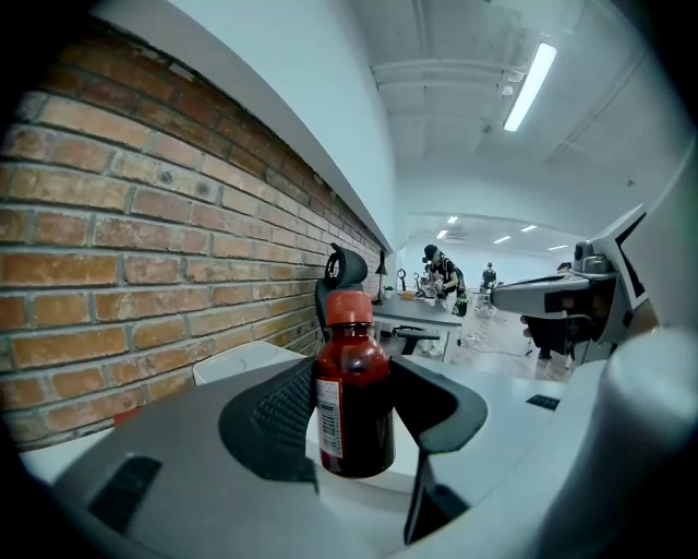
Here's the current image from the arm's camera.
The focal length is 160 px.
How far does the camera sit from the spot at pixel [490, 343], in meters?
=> In camera coordinates, the spot at pixel [490, 343] has a depth of 2.17 meters.
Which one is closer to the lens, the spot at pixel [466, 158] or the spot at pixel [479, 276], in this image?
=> Of the spot at pixel [466, 158] and the spot at pixel [479, 276], the one in front from the camera's view is the spot at pixel [466, 158].
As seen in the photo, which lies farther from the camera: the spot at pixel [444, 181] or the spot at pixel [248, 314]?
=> Between the spot at pixel [444, 181] and the spot at pixel [248, 314], the object deeper in the scene is the spot at pixel [444, 181].
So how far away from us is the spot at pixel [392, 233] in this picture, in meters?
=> From the lens, the spot at pixel [392, 233] is about 2.11 meters away.
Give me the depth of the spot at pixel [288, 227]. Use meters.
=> The scene depth at the spot at pixel [288, 227] is 0.52 meters.
